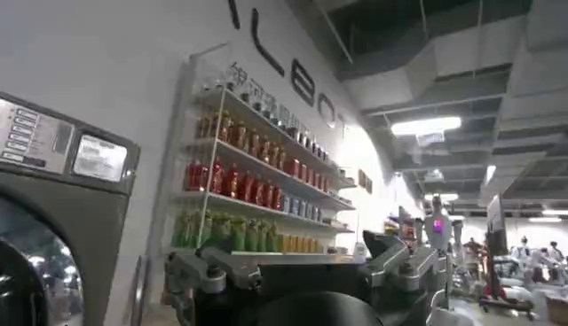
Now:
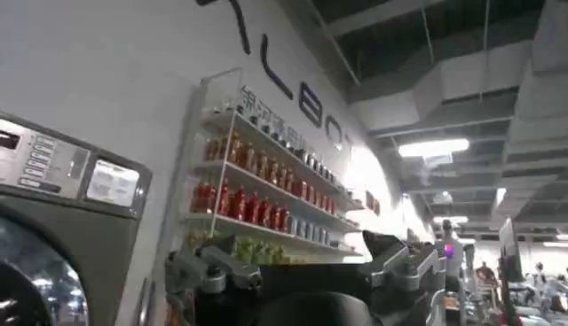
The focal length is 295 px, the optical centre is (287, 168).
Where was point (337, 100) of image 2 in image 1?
[330, 78]
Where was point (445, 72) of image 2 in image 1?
[439, 48]
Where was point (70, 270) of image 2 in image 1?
[63, 247]
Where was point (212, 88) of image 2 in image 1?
[201, 64]
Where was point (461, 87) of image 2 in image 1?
[455, 64]
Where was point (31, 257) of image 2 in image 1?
[24, 233]
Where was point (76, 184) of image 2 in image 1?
[62, 159]
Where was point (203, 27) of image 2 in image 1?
out of view
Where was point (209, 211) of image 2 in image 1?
[201, 189]
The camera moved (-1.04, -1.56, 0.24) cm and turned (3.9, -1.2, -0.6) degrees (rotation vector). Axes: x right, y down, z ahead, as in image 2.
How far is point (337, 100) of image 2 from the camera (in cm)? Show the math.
Same point in image 1: (330, 78)
Lens distortion: small
Without the rotation = (330, 78) rotated by (-3.9, 1.2, 0.6) degrees = (336, 100)
Disparity in x = 336 - 337 = -1 px, too small to triangulate
Depth by eye ≈ 446.1 cm
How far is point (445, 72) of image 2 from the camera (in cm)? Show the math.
Same point in image 1: (439, 48)
Lens distortion: small
Without the rotation = (439, 48) rotated by (-3.9, 1.2, 0.6) degrees = (444, 71)
Disparity in x = 444 - 445 = -1 px, too small to triangulate
Depth by eye ≈ 436.5 cm
